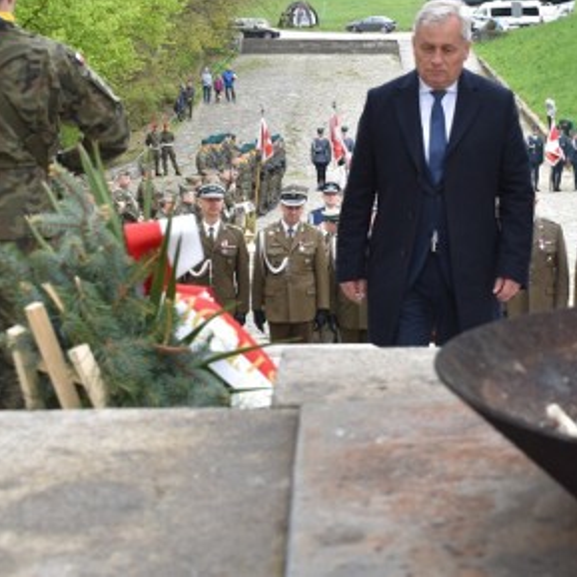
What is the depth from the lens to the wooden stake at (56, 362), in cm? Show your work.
Edge pixels: (30, 304), (74, 409)
Actual size across the line of sight ≈ 30.4 cm
Apparent size = √((74 - 30)² + (409 - 304)²) = 114 px
Focal length ≈ 1380 px
Depth = focal length × actual size / apparent size = 1380 × 30.4 / 114 = 368.0 cm
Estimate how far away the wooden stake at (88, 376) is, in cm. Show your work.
Edge pixels: (78, 345), (101, 408)
Actual size across the line of sight ≈ 18.2 cm
Apparent size = √((101 - 78)² + (408 - 345)²) = 67 px
Depth = focal length × actual size / apparent size = 1380 × 18.2 / 67 = 374.9 cm
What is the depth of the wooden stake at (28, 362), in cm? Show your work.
Edge pixels: (16, 325), (39, 409)
Actual size across the line of sight ≈ 24.3 cm
Apparent size = √((39 - 16)² + (409 - 325)²) = 87 px
Depth = focal length × actual size / apparent size = 1380 × 24.3 / 87 = 385.4 cm
